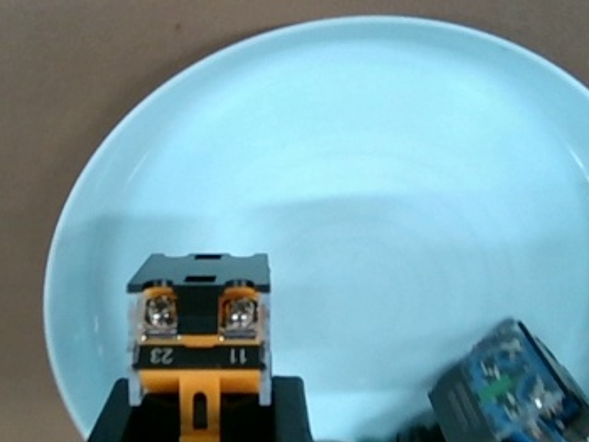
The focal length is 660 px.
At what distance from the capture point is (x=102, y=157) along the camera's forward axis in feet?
0.561

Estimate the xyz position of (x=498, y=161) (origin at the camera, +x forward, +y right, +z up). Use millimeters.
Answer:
(192, 59, 18)

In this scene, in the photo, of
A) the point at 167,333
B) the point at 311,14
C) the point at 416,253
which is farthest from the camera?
the point at 416,253

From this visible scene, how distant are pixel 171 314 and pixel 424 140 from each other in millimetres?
93

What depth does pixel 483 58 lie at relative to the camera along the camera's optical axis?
17.3cm

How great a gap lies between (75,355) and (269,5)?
0.395 ft

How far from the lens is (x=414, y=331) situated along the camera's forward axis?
21.6 centimetres

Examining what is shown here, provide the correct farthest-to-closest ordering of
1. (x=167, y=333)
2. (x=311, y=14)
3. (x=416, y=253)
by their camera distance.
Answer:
1. (x=416, y=253)
2. (x=311, y=14)
3. (x=167, y=333)

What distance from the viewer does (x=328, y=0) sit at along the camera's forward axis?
0.572 ft

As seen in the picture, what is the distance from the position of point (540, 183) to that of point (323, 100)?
0.226ft

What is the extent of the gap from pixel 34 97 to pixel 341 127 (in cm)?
8.8

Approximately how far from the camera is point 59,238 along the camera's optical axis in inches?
7.09

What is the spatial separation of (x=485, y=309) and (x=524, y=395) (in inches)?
1.10

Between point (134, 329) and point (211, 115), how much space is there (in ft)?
0.231

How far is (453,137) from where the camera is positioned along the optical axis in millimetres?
188

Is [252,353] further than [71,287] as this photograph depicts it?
No

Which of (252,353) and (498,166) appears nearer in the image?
(252,353)

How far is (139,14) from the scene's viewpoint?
172 mm

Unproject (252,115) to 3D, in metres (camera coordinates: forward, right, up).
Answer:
(0.182, -0.012, 0.030)

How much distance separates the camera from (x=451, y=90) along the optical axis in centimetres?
18.1

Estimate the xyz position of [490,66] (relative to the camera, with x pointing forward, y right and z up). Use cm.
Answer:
(17.5, 5.2, 4.1)

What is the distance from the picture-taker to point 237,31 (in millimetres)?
176

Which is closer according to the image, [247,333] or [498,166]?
[247,333]
